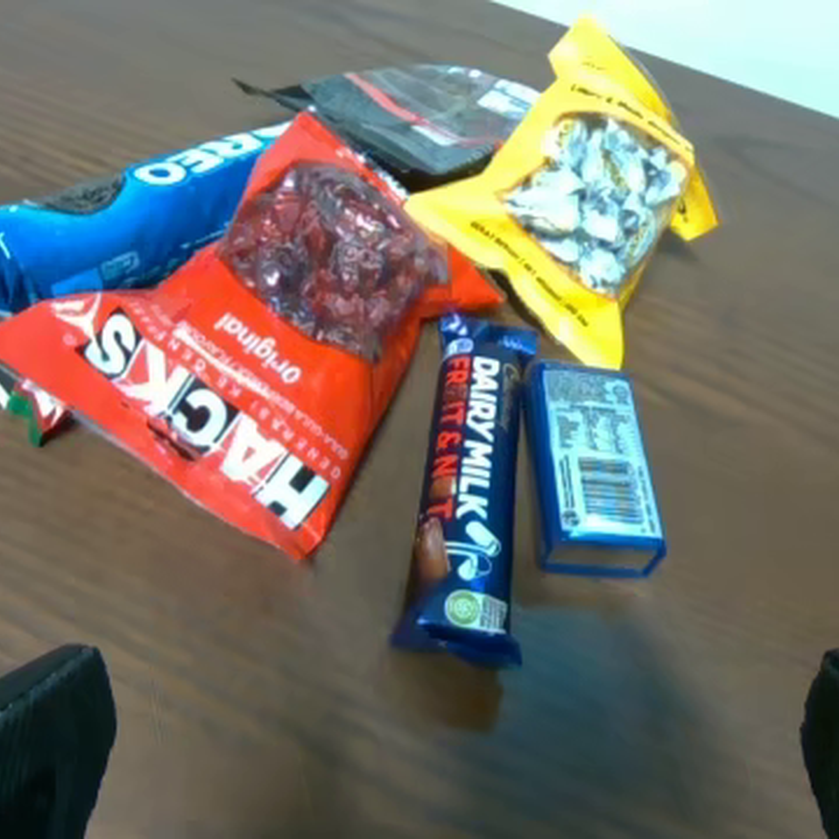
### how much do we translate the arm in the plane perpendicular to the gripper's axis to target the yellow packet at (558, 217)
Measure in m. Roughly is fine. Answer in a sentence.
Aiming the tool tip at the yellow packet at (558, 217) without moving forward requires 0.04 m to the right and 0.01 m up.

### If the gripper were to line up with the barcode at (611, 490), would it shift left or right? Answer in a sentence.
To line up with the barcode at (611, 490), the gripper must shift right.

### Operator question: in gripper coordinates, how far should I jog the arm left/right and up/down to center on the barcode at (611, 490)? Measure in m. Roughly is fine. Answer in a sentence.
To center the barcode at (611, 490) on the tool axis, the gripper moves 0.05 m to the right and 0.06 m down.

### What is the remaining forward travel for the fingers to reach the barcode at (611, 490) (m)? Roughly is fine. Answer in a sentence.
For the fingertips to be even with the barcode at (611, 490), the arm must advance 0.14 m.

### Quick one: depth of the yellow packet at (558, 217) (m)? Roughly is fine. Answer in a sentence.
In camera coordinates, the yellow packet at (558, 217) has a depth of 0.31 m.

